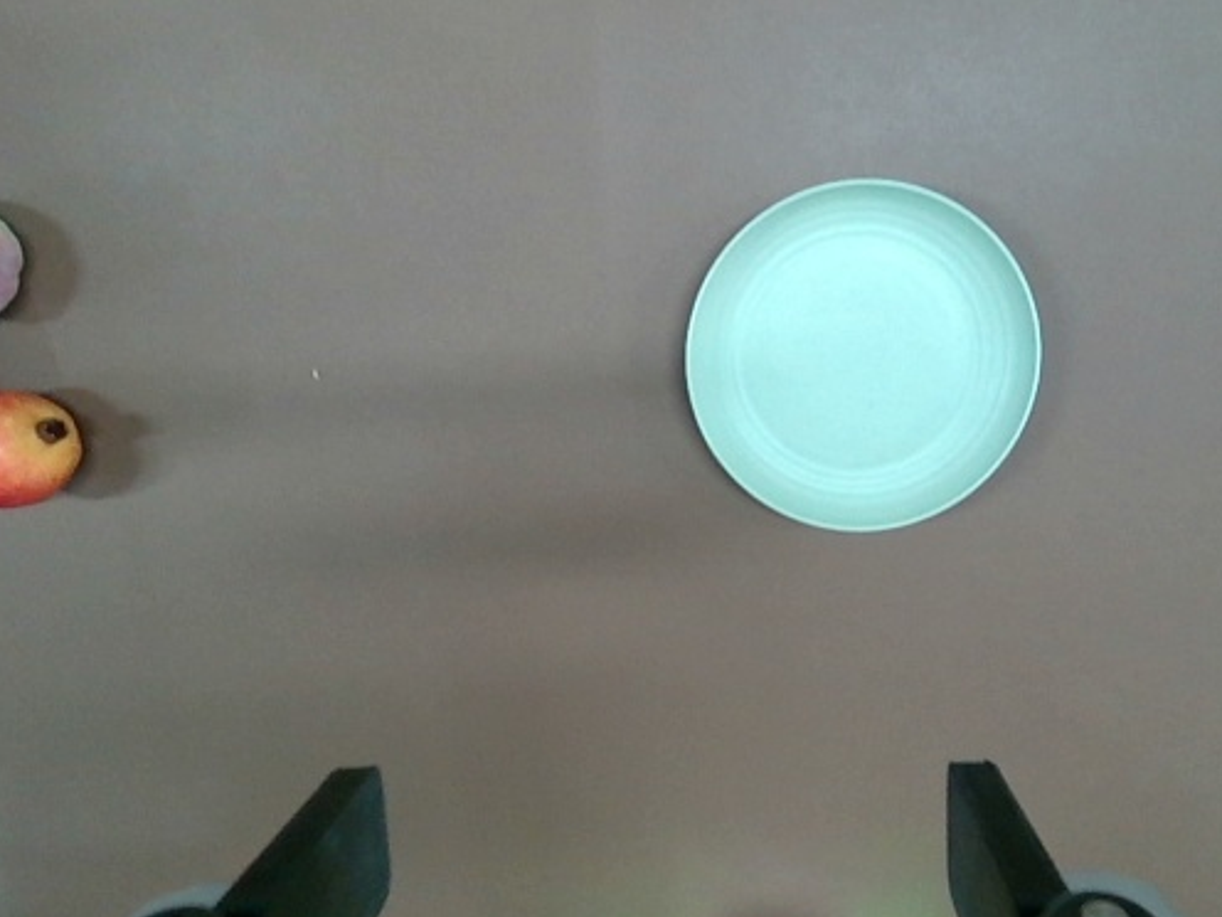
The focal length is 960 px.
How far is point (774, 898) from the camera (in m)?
0.72
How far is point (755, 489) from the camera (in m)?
0.63
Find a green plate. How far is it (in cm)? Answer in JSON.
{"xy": [863, 341], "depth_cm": 62.1}
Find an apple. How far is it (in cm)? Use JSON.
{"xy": [11, 452], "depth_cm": 60.4}
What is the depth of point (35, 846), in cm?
73.8
